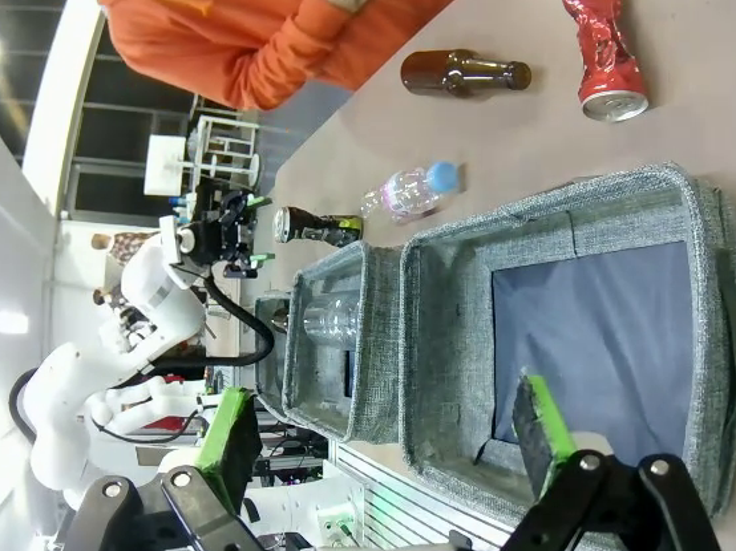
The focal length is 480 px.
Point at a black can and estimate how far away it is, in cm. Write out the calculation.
Position in the image: (295, 222)
Edge pixels: (273, 224), (361, 230)
Size in pixels = √((361 − 273)² + (230 − 224)²) = 88 px
Actual size ≈ 13.4 cm
Distance = focal length × actual size ÷ size in pixels = 480 × 13.4 ÷ 88 = 73.1 cm
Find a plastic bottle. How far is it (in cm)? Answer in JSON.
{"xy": [411, 194], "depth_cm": 53.2}
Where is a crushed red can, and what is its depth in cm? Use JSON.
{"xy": [611, 92], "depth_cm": 29.1}
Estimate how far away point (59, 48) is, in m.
4.548
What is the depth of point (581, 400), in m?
0.343
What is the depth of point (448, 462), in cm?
42.2
